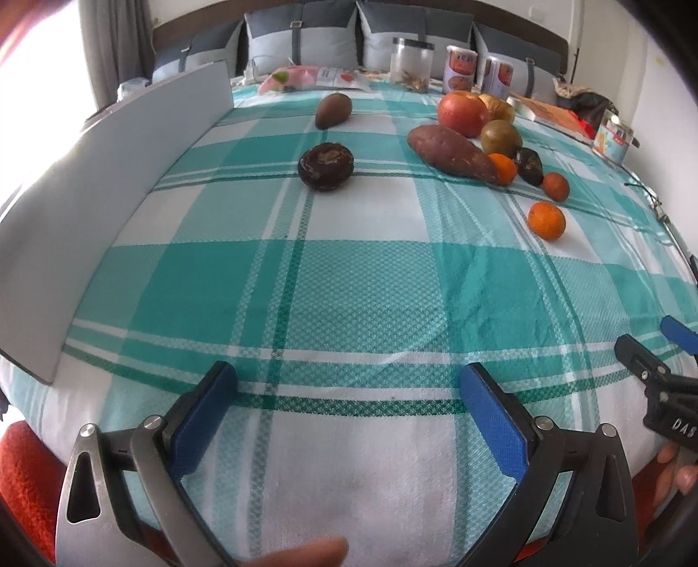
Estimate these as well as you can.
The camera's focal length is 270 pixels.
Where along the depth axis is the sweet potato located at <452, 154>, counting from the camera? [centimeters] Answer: It's 19.3 cm away.
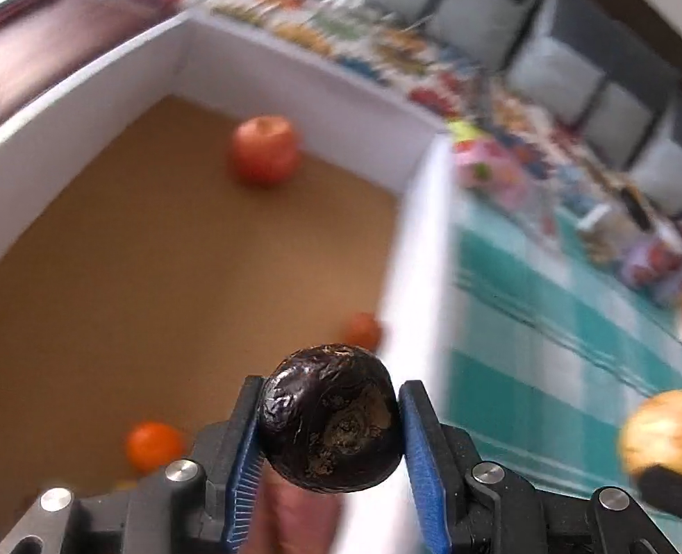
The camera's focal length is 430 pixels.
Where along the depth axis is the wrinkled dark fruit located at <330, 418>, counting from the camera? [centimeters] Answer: It's 10.4 cm away.
